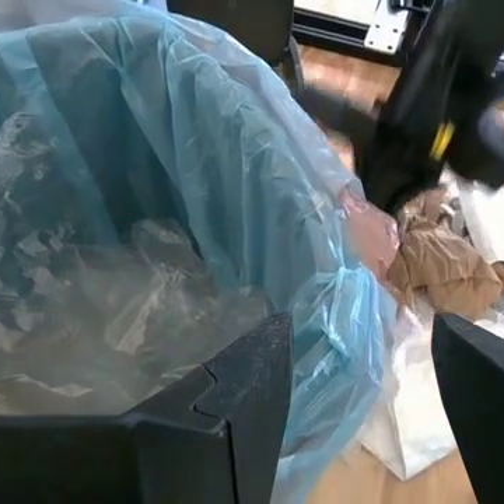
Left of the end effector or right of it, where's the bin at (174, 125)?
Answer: left
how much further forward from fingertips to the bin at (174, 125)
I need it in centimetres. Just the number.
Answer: 6.0
